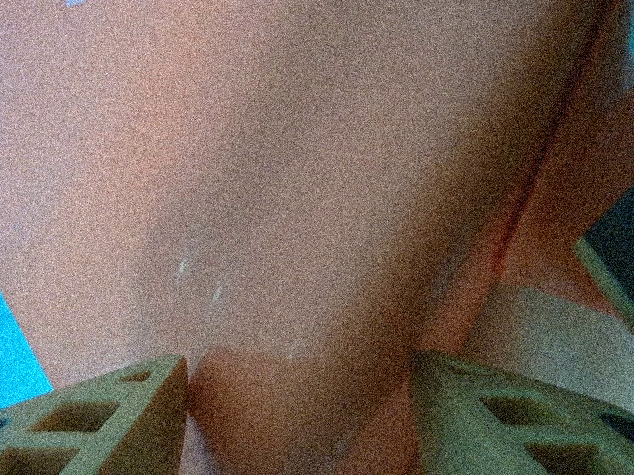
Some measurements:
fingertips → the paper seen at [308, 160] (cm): 4.8
